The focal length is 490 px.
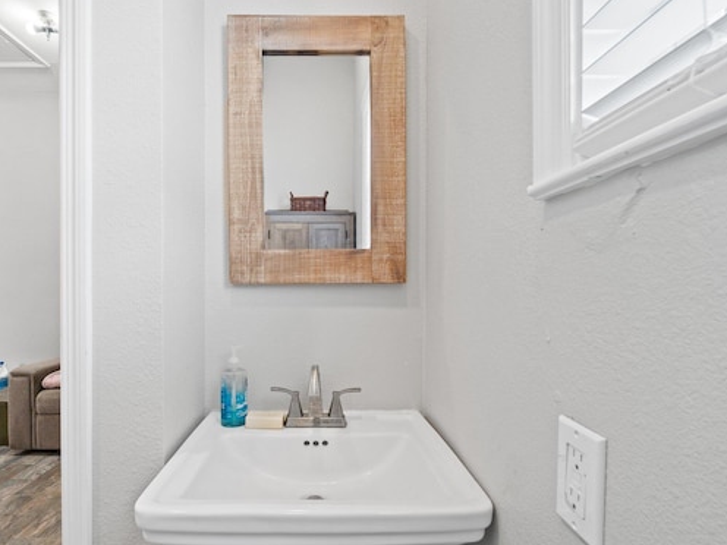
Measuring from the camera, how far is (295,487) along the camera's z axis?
45.3 inches

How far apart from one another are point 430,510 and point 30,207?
4326mm

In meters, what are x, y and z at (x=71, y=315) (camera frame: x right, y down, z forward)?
(-0.61, 0.09, 0.98)

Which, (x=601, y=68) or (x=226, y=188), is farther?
(x=226, y=188)

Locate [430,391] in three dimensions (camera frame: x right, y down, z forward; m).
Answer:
(0.18, 0.32, 1.34)

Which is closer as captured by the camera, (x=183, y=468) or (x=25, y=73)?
(x=183, y=468)

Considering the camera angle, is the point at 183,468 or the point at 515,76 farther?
the point at 183,468

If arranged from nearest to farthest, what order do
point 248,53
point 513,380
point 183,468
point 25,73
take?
point 513,380 < point 183,468 < point 248,53 < point 25,73

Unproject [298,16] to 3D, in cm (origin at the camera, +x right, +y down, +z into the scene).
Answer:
(-18, -71, 137)

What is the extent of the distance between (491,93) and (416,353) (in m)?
0.77

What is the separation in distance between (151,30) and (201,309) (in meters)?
0.69

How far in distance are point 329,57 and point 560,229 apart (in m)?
1.00

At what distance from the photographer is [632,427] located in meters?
0.48

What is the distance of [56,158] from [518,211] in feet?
14.3

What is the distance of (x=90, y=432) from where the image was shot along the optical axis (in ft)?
3.19

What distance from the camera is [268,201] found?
1.37 meters

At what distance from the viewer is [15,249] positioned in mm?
3901

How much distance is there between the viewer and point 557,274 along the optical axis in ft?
2.09

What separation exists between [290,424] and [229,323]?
33cm

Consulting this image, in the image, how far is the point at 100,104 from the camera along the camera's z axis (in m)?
1.01

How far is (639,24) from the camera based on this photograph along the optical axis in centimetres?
49

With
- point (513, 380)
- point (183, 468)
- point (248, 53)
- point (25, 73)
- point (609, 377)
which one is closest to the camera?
point (609, 377)

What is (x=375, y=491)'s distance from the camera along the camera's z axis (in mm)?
1138
